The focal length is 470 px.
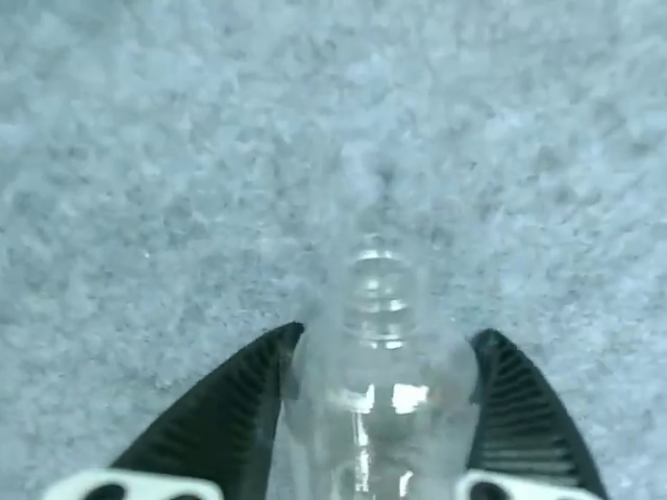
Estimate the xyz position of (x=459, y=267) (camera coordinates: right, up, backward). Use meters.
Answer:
(0.026, -0.004, -0.109)

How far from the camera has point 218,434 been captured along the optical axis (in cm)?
8.5

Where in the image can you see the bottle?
(376, 344)

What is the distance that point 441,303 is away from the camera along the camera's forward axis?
0.113 m

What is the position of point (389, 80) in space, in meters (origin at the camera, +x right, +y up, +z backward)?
(0.009, 0.033, -0.091)

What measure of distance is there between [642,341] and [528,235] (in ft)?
0.141

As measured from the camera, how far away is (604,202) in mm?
101

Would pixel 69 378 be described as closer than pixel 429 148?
No

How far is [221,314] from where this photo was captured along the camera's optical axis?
117mm

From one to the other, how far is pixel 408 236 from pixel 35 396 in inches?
4.45

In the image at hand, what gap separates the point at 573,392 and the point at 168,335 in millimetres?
107

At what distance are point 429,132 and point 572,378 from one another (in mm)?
76

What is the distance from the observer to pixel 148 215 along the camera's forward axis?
0.347ft

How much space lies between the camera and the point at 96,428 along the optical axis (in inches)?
5.38

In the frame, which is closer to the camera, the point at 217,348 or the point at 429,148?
the point at 429,148

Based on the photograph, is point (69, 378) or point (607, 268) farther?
point (69, 378)

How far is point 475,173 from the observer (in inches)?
3.90

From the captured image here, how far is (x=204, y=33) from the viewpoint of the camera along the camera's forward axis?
0.292ft
